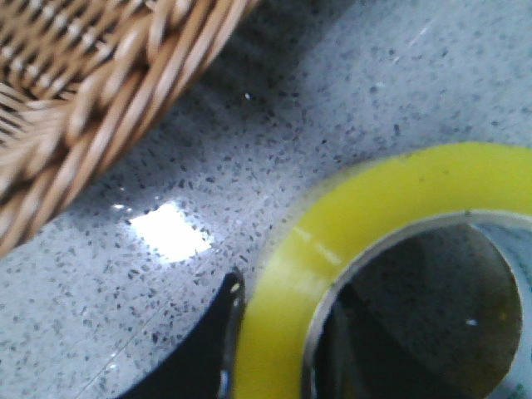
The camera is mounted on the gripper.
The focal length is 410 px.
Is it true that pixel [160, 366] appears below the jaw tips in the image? yes
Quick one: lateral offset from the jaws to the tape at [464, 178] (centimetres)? 4.1 to the right
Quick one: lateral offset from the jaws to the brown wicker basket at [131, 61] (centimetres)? 2.9 to the left
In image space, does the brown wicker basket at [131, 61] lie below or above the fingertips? above
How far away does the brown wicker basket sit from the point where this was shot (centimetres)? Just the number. 8.4
